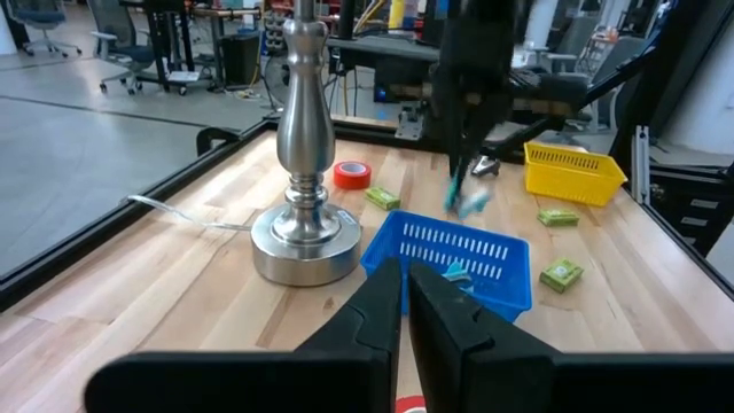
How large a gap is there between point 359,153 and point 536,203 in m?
0.34

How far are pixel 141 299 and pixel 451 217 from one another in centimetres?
40.2

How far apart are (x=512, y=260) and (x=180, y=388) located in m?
0.40

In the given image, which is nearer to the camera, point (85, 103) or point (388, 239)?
point (388, 239)

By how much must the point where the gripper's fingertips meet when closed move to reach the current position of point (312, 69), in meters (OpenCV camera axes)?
(-0.063, -0.146, 0.227)

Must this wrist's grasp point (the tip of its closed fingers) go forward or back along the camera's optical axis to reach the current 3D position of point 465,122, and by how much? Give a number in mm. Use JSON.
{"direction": "forward", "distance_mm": 227}

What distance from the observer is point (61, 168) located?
2.20 m

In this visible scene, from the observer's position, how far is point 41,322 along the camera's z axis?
32.5 centimetres

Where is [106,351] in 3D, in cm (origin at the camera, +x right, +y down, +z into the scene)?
(-22.0, 11.8, 30.6)

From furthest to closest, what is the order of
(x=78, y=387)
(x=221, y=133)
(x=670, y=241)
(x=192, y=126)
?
1. (x=192, y=126)
2. (x=221, y=133)
3. (x=670, y=241)
4. (x=78, y=387)

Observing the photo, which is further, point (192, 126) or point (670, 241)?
point (192, 126)

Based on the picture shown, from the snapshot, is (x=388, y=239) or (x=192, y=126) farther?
(x=192, y=126)

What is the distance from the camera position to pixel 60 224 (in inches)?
68.09

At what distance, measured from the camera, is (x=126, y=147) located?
2536 mm

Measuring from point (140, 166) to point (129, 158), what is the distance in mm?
163

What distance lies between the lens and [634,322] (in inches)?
14.93

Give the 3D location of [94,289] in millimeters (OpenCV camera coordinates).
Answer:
(-273, 79, 363)

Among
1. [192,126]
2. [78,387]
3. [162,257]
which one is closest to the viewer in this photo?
[78,387]

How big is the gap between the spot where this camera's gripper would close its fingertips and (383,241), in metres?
0.29

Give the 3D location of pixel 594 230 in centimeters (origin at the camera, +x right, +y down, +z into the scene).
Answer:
(33.5, 3.0, 55.0)

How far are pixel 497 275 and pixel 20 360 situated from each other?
43.9 cm

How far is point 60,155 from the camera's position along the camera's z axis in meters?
2.35

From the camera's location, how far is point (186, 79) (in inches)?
143.21

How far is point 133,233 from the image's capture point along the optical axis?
0.44m

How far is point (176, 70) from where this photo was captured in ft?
12.22

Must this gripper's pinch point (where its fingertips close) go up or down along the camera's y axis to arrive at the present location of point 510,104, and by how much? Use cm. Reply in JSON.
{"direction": "up", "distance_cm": 11.1}

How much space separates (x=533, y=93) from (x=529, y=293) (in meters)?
0.17
